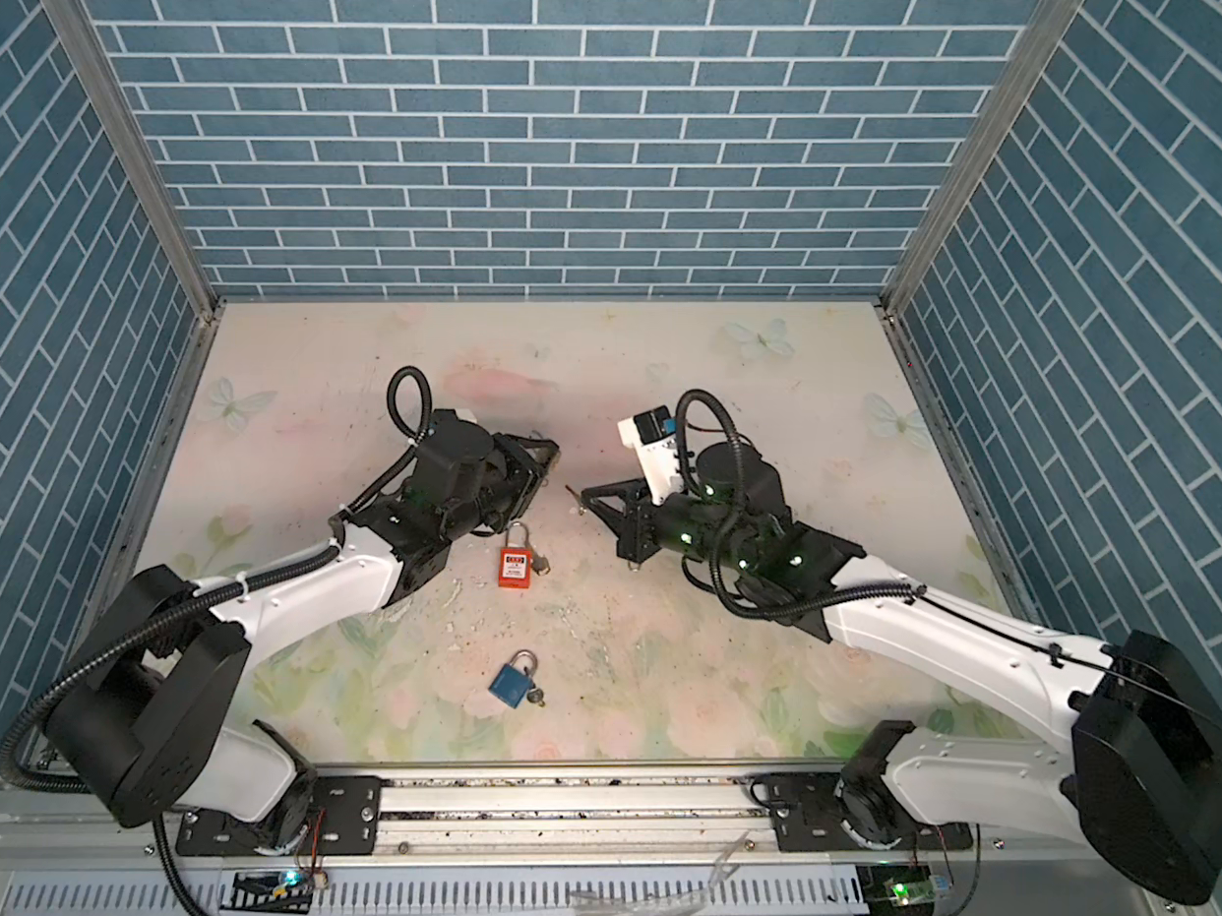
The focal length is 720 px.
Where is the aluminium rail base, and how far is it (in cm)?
(487, 856), 73.5 cm
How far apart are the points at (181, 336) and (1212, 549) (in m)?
1.360
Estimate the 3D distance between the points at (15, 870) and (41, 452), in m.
0.425
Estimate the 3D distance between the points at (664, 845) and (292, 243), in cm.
97.3
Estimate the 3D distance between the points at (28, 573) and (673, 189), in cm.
97.8
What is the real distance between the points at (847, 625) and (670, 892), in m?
0.364
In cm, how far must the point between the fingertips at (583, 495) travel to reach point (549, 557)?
17.9
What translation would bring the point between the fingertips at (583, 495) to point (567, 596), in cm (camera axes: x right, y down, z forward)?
-1.2, 14.7, 10.8
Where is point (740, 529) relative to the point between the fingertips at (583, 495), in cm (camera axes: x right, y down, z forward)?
12.1, -0.1, -17.3
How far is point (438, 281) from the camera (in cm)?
124.7
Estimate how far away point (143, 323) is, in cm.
108.7
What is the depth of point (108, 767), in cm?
42.5
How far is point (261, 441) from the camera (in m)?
1.069
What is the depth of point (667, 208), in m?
1.129
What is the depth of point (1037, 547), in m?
0.944
